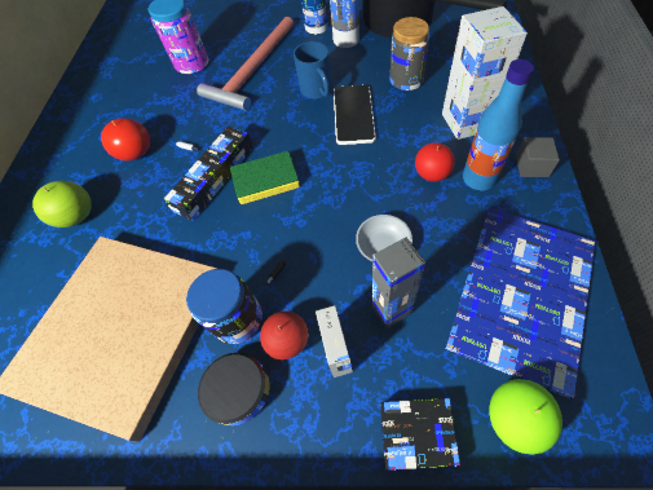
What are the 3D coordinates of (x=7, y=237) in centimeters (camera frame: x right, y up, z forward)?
(-52.9, 1.5, 71.6)

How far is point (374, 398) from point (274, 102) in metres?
0.592

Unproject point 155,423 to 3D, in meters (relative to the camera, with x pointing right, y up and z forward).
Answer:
(-0.218, -0.229, 0.553)

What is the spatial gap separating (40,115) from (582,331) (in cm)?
106.0

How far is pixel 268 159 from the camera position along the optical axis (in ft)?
2.339

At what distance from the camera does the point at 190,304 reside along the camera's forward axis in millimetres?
509

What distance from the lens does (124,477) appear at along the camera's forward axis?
1.733ft

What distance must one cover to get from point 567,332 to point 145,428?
57.4cm

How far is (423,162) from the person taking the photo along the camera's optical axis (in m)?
0.649

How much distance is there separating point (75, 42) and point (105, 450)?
2.887 ft

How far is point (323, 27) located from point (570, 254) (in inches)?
28.36

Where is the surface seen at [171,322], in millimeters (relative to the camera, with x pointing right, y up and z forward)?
(-214, -106, 586)

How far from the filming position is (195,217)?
0.697 meters

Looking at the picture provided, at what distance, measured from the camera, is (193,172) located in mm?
696

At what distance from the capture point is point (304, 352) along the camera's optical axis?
57.5 centimetres

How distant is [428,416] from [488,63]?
513 mm

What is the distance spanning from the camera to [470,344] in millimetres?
545

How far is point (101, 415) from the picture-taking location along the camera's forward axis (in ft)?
1.764
